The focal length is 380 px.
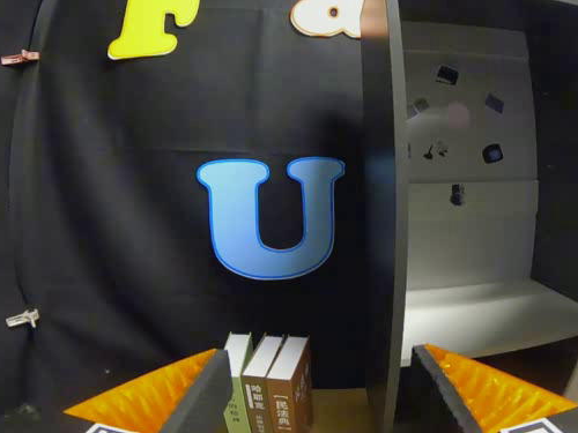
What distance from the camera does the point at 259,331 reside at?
32.68 inches

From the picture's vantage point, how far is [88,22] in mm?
666

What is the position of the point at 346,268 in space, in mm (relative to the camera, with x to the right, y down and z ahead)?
(126, 133, 808)

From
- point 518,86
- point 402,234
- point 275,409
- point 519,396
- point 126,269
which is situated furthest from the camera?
point 126,269

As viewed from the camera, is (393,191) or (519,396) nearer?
(519,396)

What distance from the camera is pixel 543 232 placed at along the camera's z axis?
0.625m

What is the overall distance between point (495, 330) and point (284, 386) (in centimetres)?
31.9

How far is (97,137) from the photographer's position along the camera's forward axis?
713mm

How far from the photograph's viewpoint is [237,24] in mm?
726

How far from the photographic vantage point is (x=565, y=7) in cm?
38.1

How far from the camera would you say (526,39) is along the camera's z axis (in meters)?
0.599

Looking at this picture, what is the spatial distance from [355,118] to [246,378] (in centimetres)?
61.0

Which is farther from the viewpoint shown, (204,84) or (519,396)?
(204,84)

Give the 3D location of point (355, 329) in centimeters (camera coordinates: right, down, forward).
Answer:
(15.2, 30.7, 82.8)

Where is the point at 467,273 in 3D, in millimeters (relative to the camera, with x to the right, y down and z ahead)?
(358, 138, 681)

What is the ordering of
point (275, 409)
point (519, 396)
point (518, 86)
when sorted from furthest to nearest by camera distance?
point (518, 86) → point (275, 409) → point (519, 396)

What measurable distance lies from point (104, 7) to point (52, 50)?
0.170 metres

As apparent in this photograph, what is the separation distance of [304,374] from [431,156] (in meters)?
0.520

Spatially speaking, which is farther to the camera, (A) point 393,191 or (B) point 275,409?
(B) point 275,409

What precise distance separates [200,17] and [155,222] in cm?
53.4

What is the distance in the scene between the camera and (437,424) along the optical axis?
0.339 ft

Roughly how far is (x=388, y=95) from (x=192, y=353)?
773 millimetres

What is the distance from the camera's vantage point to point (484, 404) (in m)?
0.093
